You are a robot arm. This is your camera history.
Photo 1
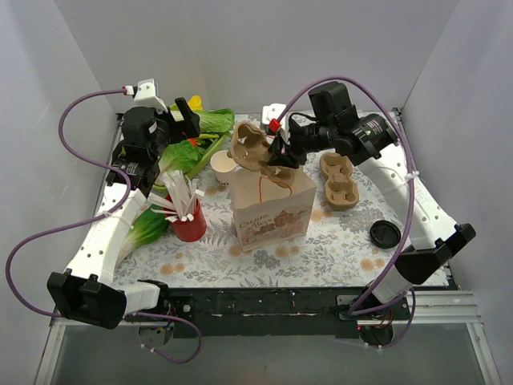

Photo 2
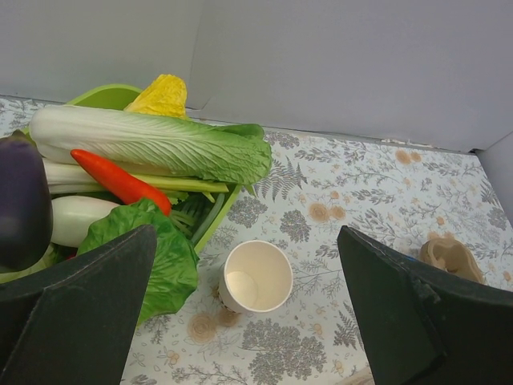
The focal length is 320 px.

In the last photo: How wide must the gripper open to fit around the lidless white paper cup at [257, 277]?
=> 9.2 centimetres
